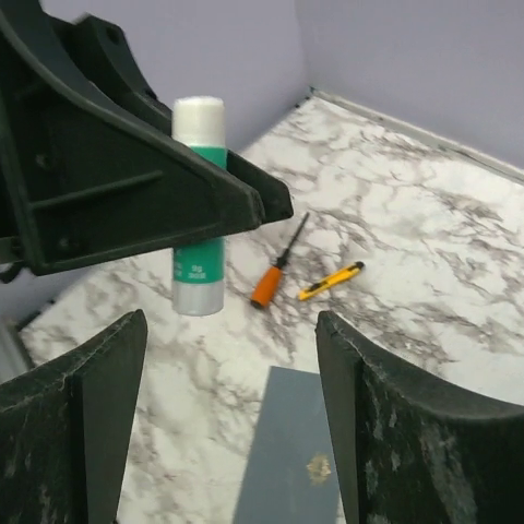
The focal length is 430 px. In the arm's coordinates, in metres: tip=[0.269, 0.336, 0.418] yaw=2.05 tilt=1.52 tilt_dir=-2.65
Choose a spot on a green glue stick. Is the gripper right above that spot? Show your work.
Green glue stick: at (198, 115)
Spot straight below the gripper: (334, 501)
Offset right in the picture ~ 0.002 m
Offset up in the picture ~ 0.047 m
Picture right, in the arm's axes = (cos(yaw), sin(yaw)) = (cos(2.05), sin(2.05)) = (-0.461, 0.887)
Picture up, in the arm's axes = (-sin(yaw), cos(yaw)) = (-0.887, -0.461)
Move = offset right * picture right + offset up * picture up = 0.002 * (-0.461, 0.887) + 0.047 * (-0.887, -0.461) = (-0.043, -0.020) m
Target = tip + move = (0.269, 0.336) + (-0.043, -0.020) = (0.226, 0.316) m
Length of the move = sqrt((-0.043)**2 + (-0.020)**2) = 0.047 m
Lined up (within 0.02 m)? 0.047 >= 0.02, so no
